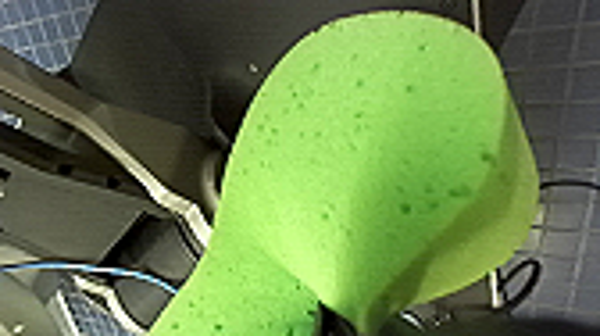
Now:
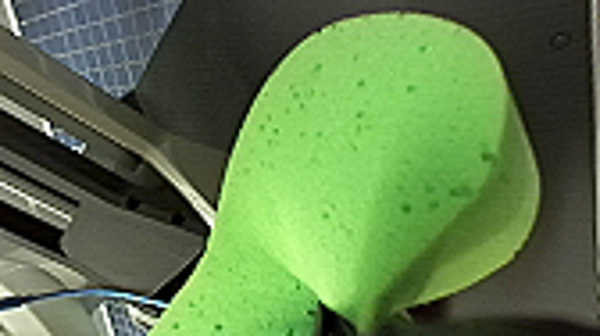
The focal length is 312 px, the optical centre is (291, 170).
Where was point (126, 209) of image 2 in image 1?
[59, 174]
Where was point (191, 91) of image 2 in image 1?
[129, 64]
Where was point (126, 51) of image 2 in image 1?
[60, 26]
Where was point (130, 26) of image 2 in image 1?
[62, 1]
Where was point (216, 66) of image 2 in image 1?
[152, 37]
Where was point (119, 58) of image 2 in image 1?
[52, 33]
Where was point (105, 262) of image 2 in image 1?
[44, 233]
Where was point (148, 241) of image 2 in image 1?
[86, 207]
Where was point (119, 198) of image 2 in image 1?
[51, 165]
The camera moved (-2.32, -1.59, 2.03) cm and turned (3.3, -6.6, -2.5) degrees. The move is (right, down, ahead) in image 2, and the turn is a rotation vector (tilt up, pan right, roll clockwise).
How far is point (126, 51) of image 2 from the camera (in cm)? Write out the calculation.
In image 1: (60, 26)
Lens distortion: small
Corrected for the turn = (60, 26) rotated by (-3.3, 6.6, 2.5) degrees = (121, 48)
Shift in x = 121 − 126 = -5 px, too small to triangulate
Estimated depth ≈ 75.9 cm
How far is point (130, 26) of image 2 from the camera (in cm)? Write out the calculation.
In image 1: (62, 1)
Lens distortion: small
Corrected for the turn = (62, 1) rotated by (-3.3, 6.6, 2.5) degrees = (125, 26)
Shift in x = 125 − 130 = -5 px, too small to triangulate
Estimated depth ≈ 72.9 cm
